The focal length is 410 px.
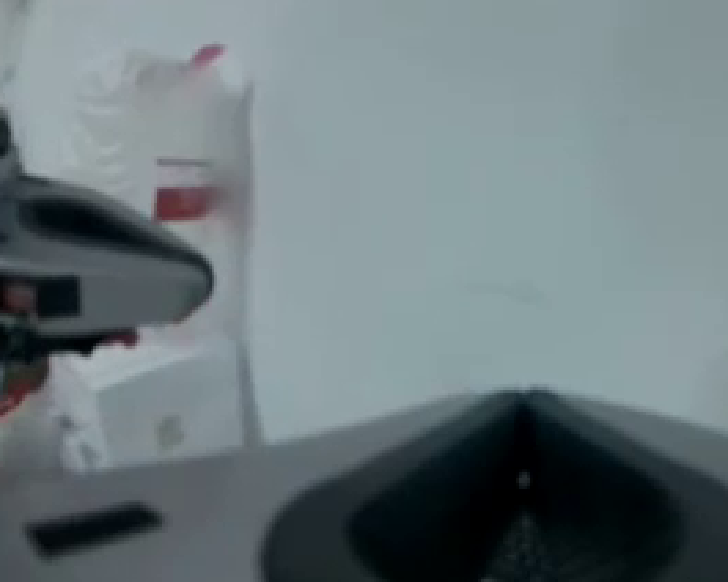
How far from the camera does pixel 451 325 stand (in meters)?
0.545

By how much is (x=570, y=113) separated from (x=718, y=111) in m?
0.165

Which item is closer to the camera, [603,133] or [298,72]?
[603,133]

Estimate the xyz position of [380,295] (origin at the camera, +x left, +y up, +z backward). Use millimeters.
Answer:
(-23, -6, -614)

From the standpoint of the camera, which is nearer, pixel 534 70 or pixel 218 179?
pixel 534 70

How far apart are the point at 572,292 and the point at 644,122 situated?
210 millimetres

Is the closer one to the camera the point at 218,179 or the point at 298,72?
the point at 298,72

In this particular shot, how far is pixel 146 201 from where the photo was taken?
68.3 cm

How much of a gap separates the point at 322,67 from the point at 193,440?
2.298ft

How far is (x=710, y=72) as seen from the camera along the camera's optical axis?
0.273 m

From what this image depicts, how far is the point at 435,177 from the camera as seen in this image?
517mm

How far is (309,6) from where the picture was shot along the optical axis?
24.43 inches

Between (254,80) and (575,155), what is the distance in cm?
61.0

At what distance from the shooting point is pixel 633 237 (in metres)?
0.370

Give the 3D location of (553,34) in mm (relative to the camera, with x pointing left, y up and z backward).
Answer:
(-200, 292, -374)

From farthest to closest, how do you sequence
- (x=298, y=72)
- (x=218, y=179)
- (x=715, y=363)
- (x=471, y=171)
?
(x=218, y=179) → (x=298, y=72) → (x=471, y=171) → (x=715, y=363)

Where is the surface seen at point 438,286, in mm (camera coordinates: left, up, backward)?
(-95, 4, -547)

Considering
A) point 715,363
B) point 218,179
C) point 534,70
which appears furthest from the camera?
point 218,179

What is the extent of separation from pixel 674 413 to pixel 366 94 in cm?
58.4

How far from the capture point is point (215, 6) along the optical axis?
0.809 meters

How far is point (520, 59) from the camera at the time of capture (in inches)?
16.05

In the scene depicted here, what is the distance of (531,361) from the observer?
0.481 meters

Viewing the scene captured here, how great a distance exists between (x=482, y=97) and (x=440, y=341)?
325mm
